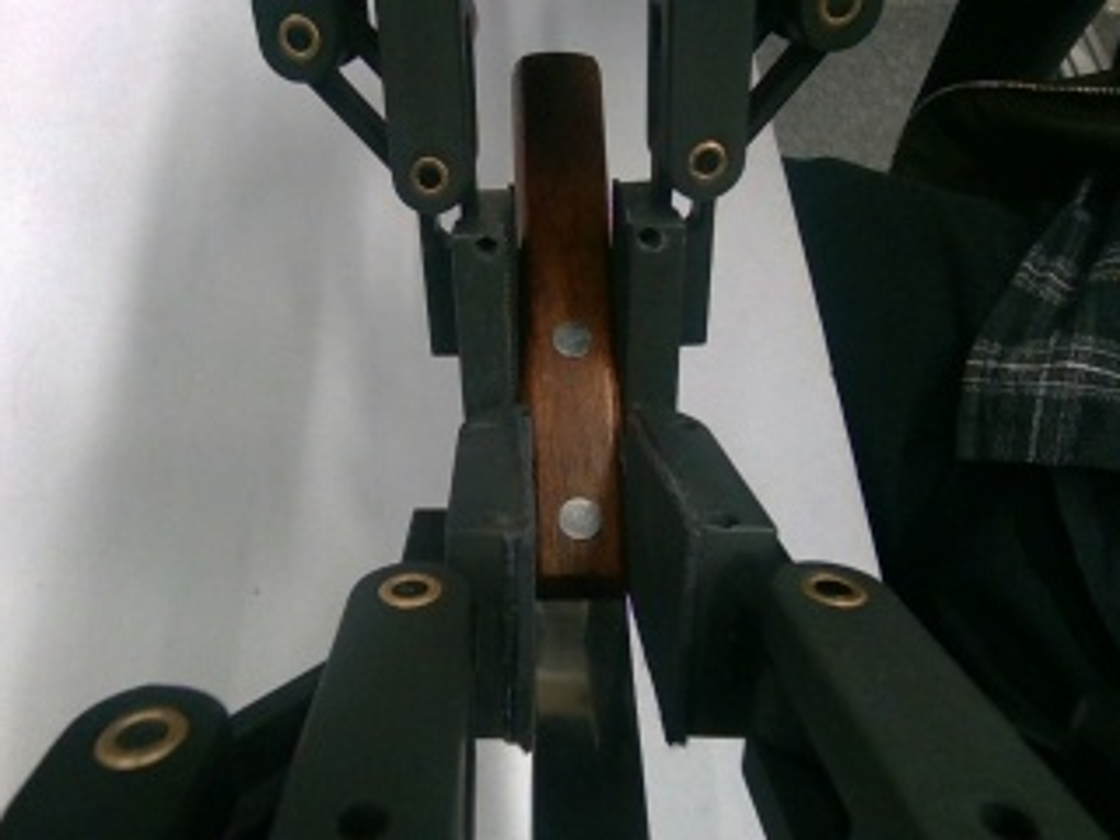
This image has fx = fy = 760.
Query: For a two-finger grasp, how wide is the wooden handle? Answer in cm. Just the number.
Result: 1.0
